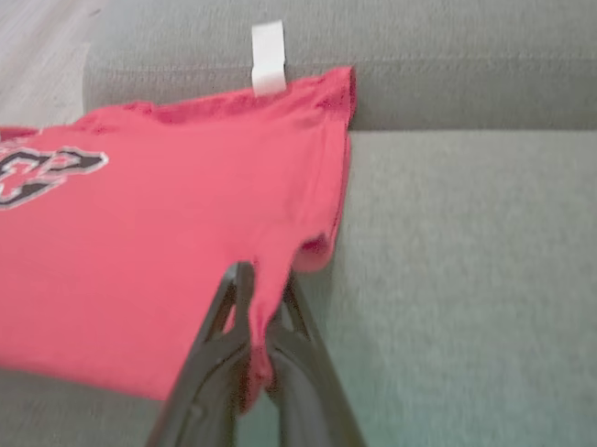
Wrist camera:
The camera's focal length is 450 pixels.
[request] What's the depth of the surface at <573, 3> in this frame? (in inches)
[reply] 13.5 in.
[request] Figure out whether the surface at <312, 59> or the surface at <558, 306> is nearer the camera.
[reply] The surface at <558, 306>.
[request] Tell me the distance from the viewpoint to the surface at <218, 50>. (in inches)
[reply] 14.4 in.
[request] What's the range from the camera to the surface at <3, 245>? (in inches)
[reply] 6.6 in.
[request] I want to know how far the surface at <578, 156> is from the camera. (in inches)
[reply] 9.4 in.
